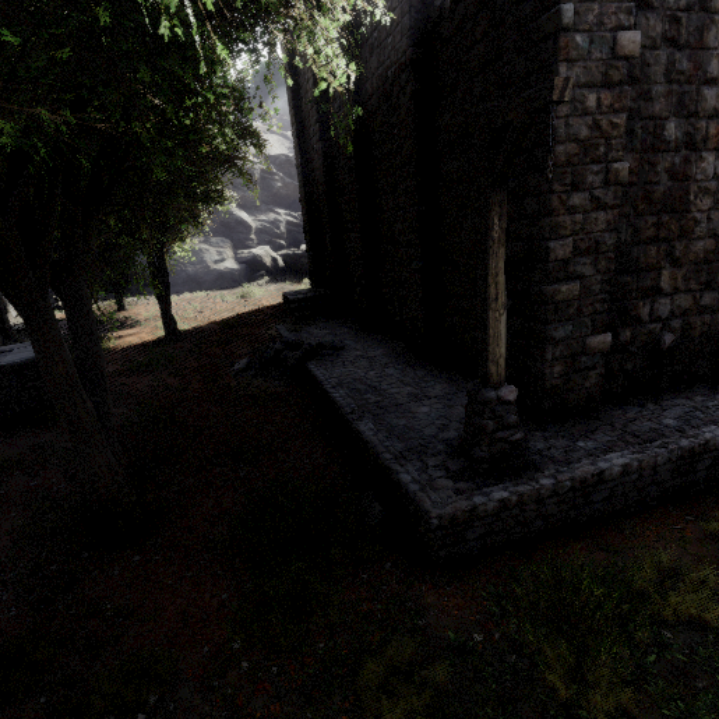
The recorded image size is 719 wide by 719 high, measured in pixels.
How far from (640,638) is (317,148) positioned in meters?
19.9

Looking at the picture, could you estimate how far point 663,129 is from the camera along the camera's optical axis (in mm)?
7456

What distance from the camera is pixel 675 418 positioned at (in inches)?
302

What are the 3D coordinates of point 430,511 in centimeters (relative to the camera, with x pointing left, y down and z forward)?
(-91, 196, 558)

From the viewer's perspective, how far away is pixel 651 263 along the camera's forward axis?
8052 millimetres

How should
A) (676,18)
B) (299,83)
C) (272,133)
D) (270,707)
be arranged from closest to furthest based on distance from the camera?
(270,707) < (676,18) < (299,83) < (272,133)

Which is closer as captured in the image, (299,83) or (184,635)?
(184,635)

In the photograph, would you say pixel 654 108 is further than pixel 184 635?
Yes

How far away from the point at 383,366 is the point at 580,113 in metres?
7.27

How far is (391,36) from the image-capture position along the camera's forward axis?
11354 mm

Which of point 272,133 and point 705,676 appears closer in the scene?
point 705,676

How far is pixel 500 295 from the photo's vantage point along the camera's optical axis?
610 centimetres

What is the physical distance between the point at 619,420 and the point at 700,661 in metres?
4.27

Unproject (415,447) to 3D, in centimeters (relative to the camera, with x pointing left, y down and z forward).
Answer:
(-96, 153, 754)

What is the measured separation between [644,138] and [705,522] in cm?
595

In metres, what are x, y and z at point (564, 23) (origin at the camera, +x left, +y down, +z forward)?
(-2.71, -4.40, 6.19)

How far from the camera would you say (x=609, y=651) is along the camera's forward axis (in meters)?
4.11

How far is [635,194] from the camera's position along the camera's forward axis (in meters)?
7.60

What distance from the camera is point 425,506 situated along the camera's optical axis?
18.7 feet

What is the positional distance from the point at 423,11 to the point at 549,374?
28.4ft

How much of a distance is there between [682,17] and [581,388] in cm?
580

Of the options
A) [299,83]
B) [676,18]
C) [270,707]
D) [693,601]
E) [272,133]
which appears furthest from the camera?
[272,133]

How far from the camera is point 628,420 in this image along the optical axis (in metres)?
7.74
